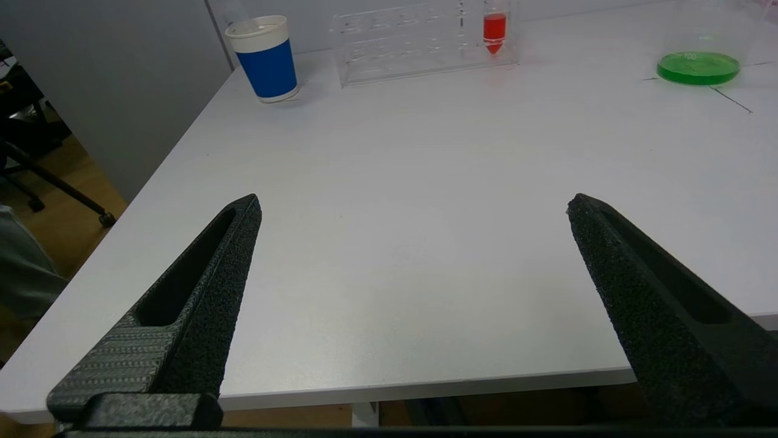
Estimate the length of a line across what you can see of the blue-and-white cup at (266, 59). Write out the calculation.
Physical span ≈ 6.5 cm
Endpoints: (243, 69), (290, 50)
Apparent span = √((290 - 243)² + (69 - 50)²) = 51 px
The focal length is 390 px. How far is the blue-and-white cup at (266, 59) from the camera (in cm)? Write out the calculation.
Distance from the camera = focal length · physical span / apparent span = 390 · 6.5 / 51 = 49.7 cm
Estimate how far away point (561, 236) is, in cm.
27.9
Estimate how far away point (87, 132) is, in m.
0.872
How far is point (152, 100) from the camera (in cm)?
79.9
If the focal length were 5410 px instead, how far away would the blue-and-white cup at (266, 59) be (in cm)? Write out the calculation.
Distance from the camera = focal length · physical span / apparent span = 5410 · 6.5 / 51 = 689.5 cm
